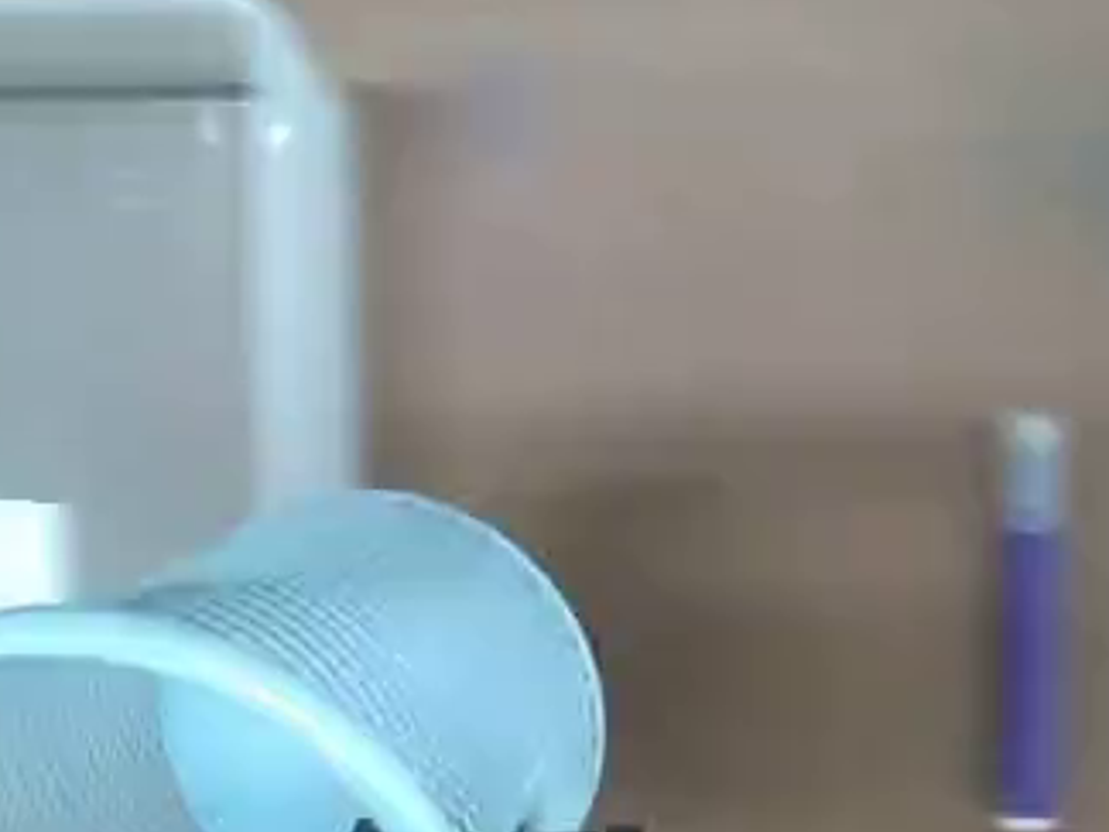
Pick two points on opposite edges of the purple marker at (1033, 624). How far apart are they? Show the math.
Real size: about 13.2 cm
Opposite edges: (1032, 830), (1036, 412)
Size in the image = sqrt((1036 - 1032)^2 + (830 - 412)^2) = 418 px
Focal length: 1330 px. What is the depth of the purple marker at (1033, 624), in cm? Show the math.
Distance = focal length * real size / size in the image = 1330 * 13.2 / 418 = 42.0 cm
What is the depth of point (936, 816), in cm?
42.6
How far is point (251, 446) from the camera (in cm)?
41.6
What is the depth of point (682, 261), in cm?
40.0
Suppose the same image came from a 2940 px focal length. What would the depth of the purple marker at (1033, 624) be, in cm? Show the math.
Distance = focal length * real size / size in the image = 2940 * 13.2 / 418 = 92.8 cm
